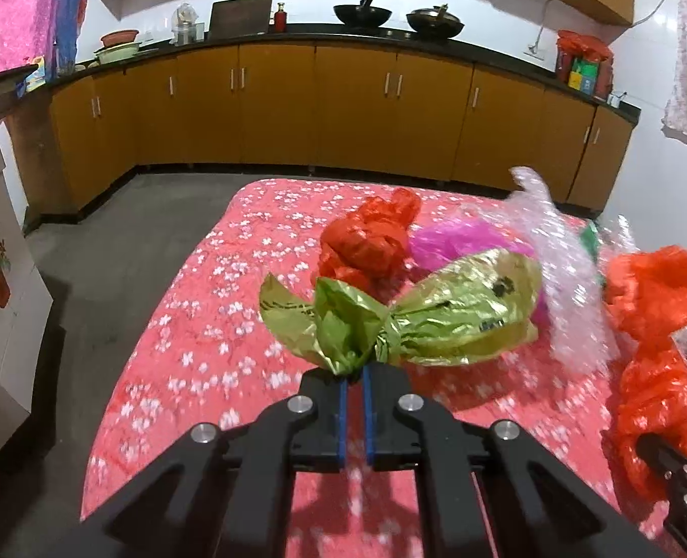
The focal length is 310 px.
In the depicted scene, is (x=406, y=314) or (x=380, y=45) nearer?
(x=406, y=314)

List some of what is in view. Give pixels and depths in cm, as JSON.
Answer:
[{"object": "green bag", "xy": [406, 314], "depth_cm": 13.6}]

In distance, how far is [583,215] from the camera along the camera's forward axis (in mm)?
1592

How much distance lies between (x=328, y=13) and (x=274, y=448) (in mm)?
2090

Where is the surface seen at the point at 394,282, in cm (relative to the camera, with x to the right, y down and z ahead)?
(4.3, 0.3, 25.9)

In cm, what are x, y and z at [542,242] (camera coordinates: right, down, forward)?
(13.4, -2.4, 17.7)

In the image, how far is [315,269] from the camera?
268 millimetres

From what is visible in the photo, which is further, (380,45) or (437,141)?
(437,141)

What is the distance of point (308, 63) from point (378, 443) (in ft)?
5.025

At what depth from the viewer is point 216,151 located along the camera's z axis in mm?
1492

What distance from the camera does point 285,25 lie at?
138.8cm

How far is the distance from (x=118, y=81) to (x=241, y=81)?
754 millimetres

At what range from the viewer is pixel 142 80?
1176 millimetres

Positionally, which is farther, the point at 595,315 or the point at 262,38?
the point at 262,38

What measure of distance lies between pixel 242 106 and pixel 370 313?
1.585 meters

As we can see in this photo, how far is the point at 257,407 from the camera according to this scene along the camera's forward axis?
172 millimetres

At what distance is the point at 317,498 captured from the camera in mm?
134

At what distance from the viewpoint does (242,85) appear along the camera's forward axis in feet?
4.115
